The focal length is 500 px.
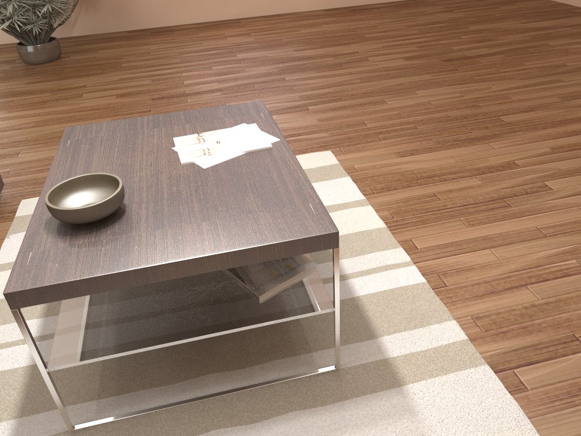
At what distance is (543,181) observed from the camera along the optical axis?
262 cm

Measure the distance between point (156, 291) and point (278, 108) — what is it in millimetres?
2383

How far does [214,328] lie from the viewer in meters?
1.49

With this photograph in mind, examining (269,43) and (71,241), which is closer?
(71,241)

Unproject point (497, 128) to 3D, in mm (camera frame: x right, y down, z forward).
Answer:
(1331, -577, 3228)

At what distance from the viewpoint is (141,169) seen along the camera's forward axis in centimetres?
175

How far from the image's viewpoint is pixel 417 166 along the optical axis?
2.85 m

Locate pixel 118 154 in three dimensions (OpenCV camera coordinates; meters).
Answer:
(-0.64, -0.23, 1.87)

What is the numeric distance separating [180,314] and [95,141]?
86cm

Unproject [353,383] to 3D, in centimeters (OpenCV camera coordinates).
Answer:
(20, 53, 161)

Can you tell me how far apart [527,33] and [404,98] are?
7.64ft

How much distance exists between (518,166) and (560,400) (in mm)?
1578

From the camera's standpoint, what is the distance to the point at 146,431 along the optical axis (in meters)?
1.51

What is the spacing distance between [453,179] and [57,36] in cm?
560

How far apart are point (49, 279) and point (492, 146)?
8.47 ft

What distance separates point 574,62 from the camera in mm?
4277

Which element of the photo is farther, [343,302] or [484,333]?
[343,302]

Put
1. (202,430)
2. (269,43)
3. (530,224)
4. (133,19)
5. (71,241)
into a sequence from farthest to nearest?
(133,19)
(269,43)
(530,224)
(202,430)
(71,241)

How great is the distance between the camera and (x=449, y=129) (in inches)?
128

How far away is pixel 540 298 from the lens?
6.22 feet

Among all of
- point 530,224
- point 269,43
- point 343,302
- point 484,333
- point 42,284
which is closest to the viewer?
point 42,284

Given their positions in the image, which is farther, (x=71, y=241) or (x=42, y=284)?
(x=71, y=241)

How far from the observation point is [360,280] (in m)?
2.04
